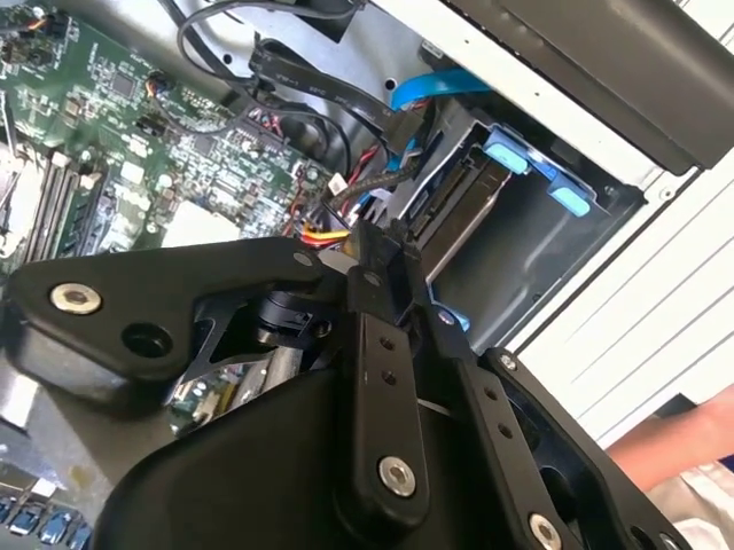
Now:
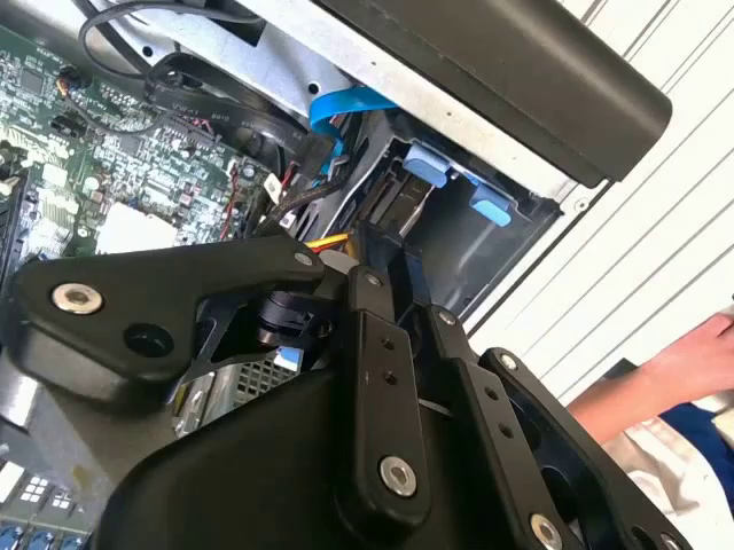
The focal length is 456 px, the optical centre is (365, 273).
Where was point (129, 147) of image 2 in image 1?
[202, 147]
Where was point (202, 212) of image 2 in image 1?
[264, 213]
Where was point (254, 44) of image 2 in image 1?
[337, 41]
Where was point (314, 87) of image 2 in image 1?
[391, 83]
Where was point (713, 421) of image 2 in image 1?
out of view
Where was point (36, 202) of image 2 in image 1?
[112, 198]
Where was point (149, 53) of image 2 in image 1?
[229, 60]
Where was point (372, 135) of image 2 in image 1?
[447, 127]
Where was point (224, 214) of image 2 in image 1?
[285, 216]
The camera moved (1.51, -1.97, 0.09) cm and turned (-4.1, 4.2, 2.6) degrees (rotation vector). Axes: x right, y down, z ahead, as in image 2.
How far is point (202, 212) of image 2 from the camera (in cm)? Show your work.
Same point in image 1: (264, 213)
Lens distortion: small
Corrected for the turn = (264, 213) rotated by (4.1, -4.2, -2.6) degrees = (223, 184)
Parallax in y = 184 - 212 = -28 px
Pixels from centre = 184 - 273 = -89 px
Depth = (focal length * move down - pixels from centre * move ahead) / parallax = (456 * (-1.97) - (-89) * 0.09) / (-28) = (-898.32 - (-8.01)) / (-28) = -890.31 / (-28) = 31.8 cm
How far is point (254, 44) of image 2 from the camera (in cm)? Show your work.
Same point in image 1: (337, 41)
Lens distortion: small
Corrected for the turn = (337, 41) rotated by (4.1, -4.2, -2.6) degrees = (290, -1)
Parallax in y = -1 - 44 = -45 px
Pixels from centre = -1 - 273 = -274 px
Depth = (focal length * move down - pixels from centre * move ahead) / parallax = (456 * (-1.97) - (-274) * 0.09) / (-45) = (-898.32 - (-24.66)) / (-45) = -873.66 / (-45) = 19.4 cm
